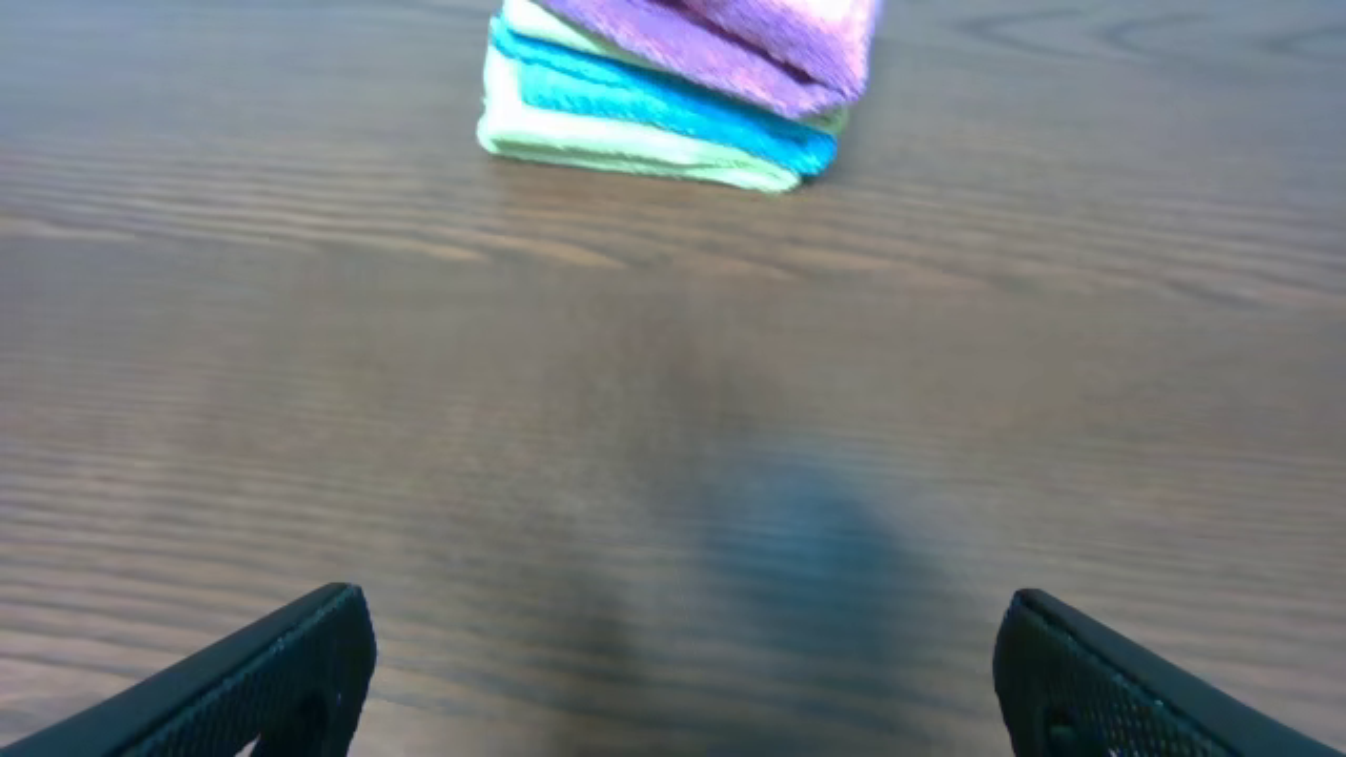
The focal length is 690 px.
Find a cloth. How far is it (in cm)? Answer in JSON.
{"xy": [573, 83], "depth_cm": 30.2}
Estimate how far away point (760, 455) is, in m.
0.242
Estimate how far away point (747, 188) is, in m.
0.334
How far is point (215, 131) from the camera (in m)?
0.356
